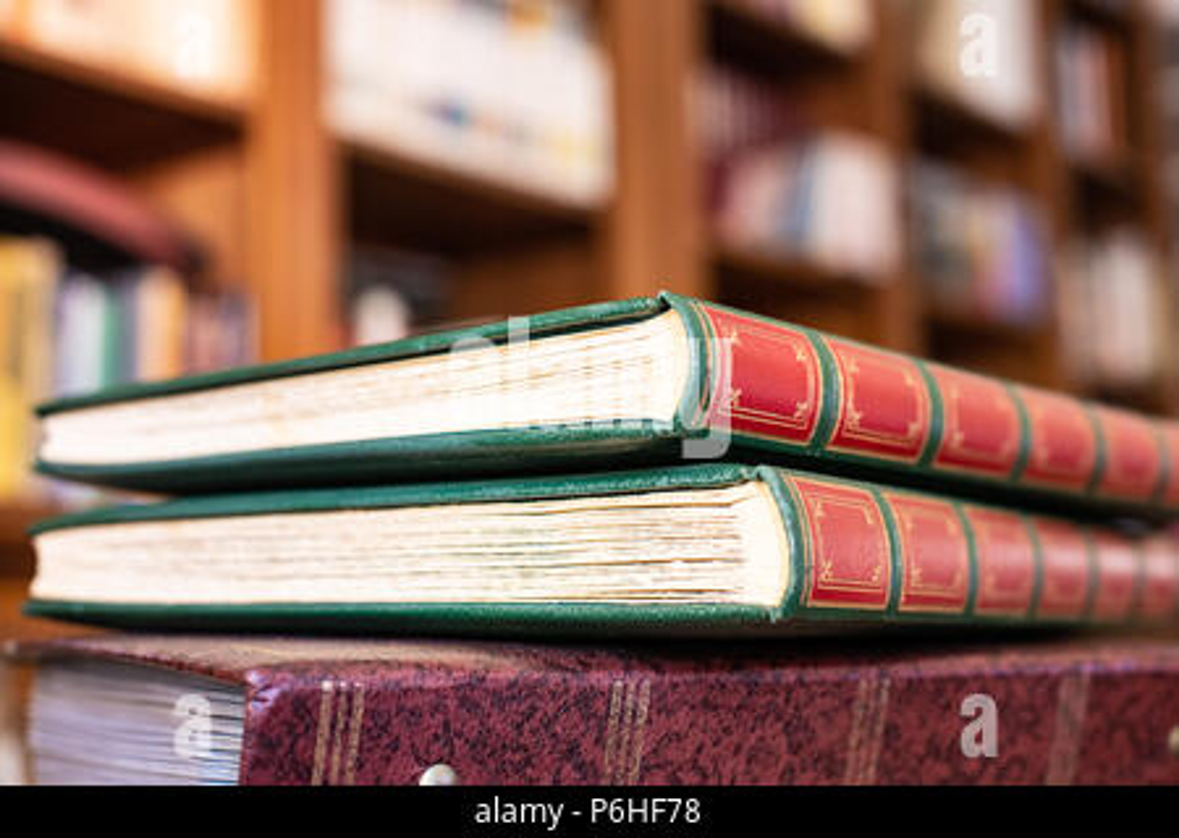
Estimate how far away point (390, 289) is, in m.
1.951
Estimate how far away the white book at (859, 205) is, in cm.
218.4
